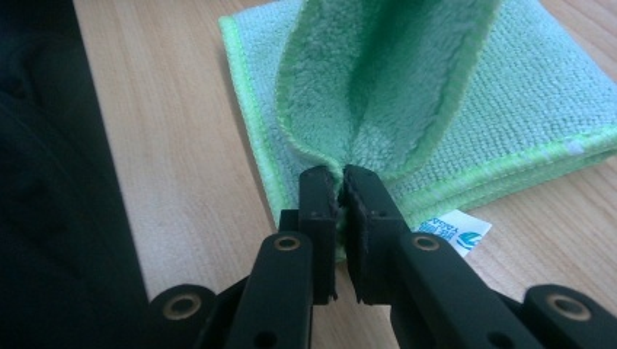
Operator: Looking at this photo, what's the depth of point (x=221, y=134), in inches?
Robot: 5.4 in
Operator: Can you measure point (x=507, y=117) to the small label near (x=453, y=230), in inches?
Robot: 2.2 in
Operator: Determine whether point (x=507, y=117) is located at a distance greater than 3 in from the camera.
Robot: Yes
